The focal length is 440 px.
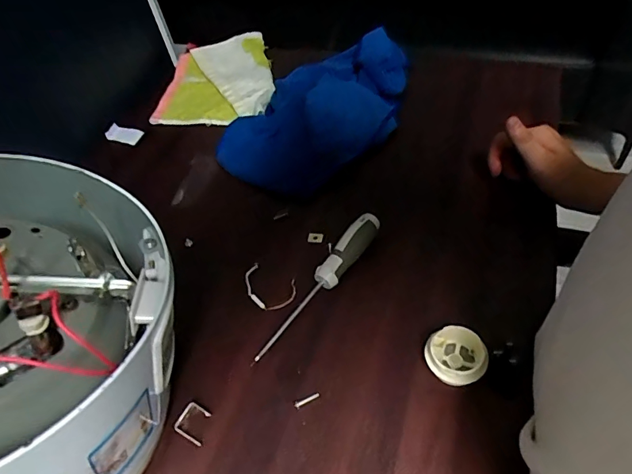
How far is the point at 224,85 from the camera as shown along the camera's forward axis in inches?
26.81

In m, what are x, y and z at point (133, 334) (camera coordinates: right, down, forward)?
(-0.100, 0.053, 0.242)

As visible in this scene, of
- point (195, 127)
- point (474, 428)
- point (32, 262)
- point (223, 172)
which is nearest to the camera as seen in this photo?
point (32, 262)

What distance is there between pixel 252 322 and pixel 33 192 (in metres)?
0.202

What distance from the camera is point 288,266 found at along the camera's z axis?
0.443 metres

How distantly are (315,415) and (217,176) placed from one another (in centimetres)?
31.8

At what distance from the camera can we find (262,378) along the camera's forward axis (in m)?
0.367

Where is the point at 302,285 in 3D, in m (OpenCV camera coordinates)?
(-0.013, 0.046, 0.424)

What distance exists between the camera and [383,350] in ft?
1.246

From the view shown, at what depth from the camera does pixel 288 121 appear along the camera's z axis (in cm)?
56.5

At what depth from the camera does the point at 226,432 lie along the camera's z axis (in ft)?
1.123

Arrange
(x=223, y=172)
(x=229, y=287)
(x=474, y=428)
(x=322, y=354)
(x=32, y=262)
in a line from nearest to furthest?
1. (x=32, y=262)
2. (x=474, y=428)
3. (x=322, y=354)
4. (x=229, y=287)
5. (x=223, y=172)

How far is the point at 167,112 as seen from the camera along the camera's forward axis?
660 mm

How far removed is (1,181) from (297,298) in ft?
0.810

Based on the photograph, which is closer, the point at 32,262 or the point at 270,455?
the point at 32,262

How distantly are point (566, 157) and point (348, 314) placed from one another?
0.264m

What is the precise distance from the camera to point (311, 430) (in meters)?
0.338

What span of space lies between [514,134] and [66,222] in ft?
1.322

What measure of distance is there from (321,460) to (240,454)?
0.061m

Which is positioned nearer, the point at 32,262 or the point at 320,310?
the point at 32,262

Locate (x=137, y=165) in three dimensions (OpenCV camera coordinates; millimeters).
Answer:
(-245, -98, 608)

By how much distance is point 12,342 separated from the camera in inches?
9.22

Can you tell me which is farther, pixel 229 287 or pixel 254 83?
pixel 254 83
